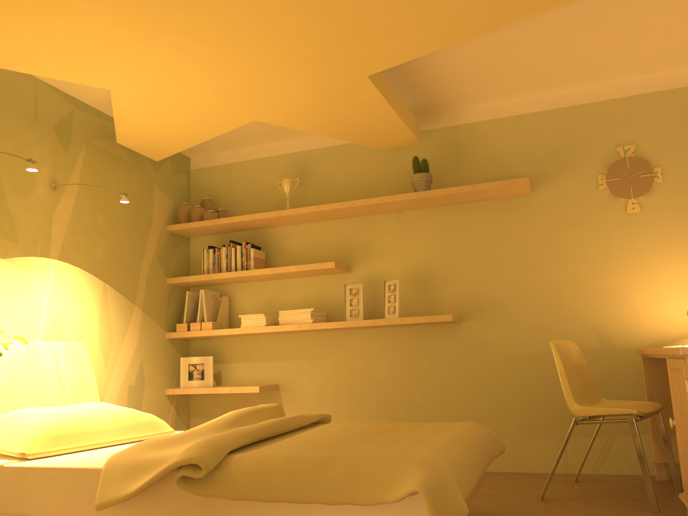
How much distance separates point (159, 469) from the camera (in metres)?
1.91

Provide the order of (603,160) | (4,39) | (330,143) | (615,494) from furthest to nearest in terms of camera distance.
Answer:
(330,143) → (603,160) → (615,494) → (4,39)

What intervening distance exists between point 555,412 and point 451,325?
0.82 metres

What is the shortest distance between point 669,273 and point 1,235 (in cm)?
376

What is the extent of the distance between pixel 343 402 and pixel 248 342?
859 millimetres

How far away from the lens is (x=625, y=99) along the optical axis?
149 inches

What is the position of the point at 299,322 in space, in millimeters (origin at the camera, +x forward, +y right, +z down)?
(4044, -299, 435)

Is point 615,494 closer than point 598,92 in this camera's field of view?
Yes

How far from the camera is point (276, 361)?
4334 mm

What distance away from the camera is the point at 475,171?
4042mm

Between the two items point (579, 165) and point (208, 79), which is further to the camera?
point (579, 165)

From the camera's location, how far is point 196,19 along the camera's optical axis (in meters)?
2.50

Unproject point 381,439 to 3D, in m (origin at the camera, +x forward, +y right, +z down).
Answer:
(2.25, 0.14, 0.68)

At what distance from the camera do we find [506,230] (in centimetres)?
391

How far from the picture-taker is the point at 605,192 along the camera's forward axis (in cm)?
374

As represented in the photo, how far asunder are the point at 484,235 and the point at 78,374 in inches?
103

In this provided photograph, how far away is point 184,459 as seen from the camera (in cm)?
186

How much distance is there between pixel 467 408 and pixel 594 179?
1.66 metres

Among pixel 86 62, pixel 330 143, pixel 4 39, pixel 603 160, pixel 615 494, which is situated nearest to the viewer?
pixel 4 39

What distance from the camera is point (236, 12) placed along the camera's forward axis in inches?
96.6

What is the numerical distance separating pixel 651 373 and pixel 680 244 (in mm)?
809

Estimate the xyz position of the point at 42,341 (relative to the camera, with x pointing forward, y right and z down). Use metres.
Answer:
(3.23, -1.63, 0.45)

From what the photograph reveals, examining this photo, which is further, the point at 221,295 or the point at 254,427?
the point at 221,295
